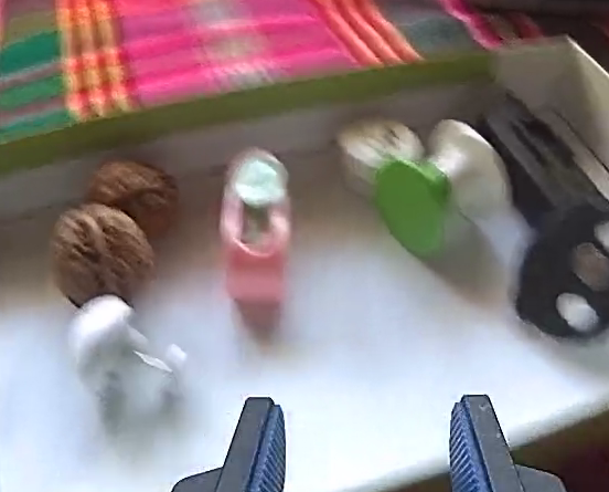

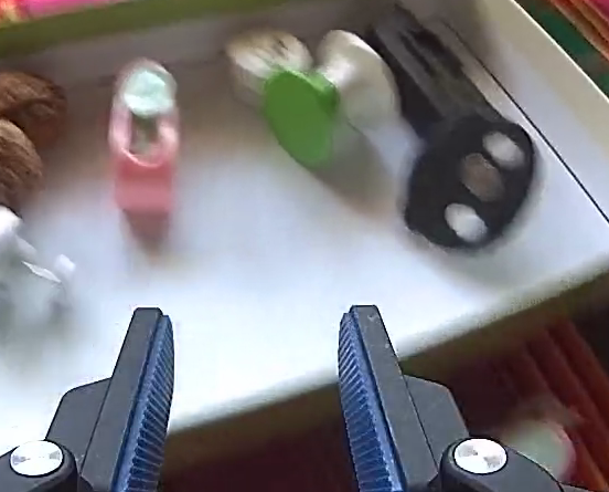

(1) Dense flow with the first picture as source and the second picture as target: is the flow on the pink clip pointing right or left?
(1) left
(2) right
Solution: 1
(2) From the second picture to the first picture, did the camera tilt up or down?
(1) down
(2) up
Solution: 2
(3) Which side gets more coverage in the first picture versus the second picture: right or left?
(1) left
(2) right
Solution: 1
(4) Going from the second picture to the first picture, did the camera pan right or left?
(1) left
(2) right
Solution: 1
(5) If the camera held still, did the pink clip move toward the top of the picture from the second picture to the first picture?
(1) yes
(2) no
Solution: 2
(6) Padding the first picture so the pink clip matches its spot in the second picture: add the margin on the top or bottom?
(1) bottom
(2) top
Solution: 1
